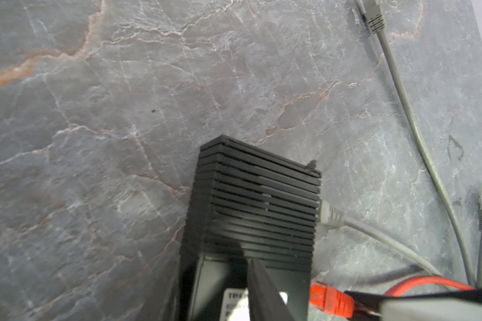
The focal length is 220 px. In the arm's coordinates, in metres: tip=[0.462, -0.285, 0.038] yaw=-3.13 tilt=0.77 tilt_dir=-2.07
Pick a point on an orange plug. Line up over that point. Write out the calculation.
Orange plug: pixel (330, 301)
Where the gripper would land: (208, 276)
Gap right in the picture ≈ 0.078 m
Gap up in the picture ≈ -0.024 m
Picture right, in the arm's axes = (cos(yaw), sin(yaw)) = (cos(-3.13), sin(-3.13)) = (-1.000, -0.012)
Picture up, in the arm's axes = (-sin(yaw), cos(yaw)) = (0.012, -1.000)
Move = gap right * picture right + gap up * picture up = 0.078 * (-1.000, -0.012) + (-0.024) * (0.012, -1.000) = (-0.078, 0.023) m
Target = tip + move = (0.462, -0.285) + (-0.078, 0.023) = (0.384, -0.262) m
Length of the move = sqrt((-0.078)^2 + 0.023^2) = 0.081 m
Lined up to begin with (within 0.02 m)? 0.081 >= 0.02, so no
